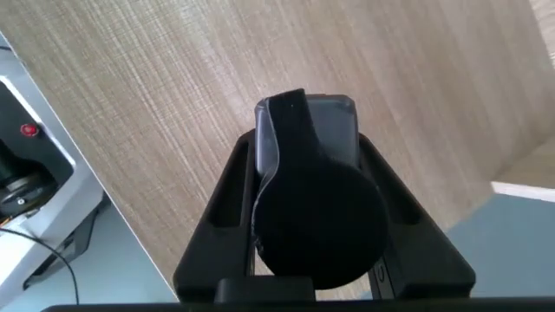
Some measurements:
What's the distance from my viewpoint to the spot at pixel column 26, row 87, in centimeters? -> around 62.4cm
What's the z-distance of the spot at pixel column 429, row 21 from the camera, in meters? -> around 0.277m
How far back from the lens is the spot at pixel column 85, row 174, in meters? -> around 0.705m
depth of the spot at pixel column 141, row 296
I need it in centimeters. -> around 92.6cm
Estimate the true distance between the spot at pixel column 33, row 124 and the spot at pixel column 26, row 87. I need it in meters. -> around 0.087m
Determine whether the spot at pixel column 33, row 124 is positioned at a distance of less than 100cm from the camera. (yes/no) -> yes
